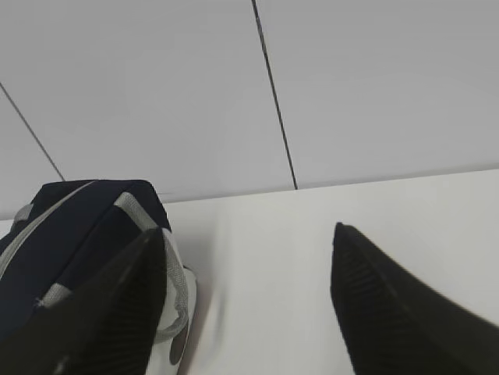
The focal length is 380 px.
What lateral offset separates the bag at <89, 255> from the gripper's fingertips? Round it. Answer: 5 in to the left
Is it an upward or downward move in the gripper's image to point at the zipper? Answer: Down
The zipper is to the right of the end effector, true? Answer: No
How far does the hand need to go straight ahead to be even with the zipper? Round it. Answer: 7 in
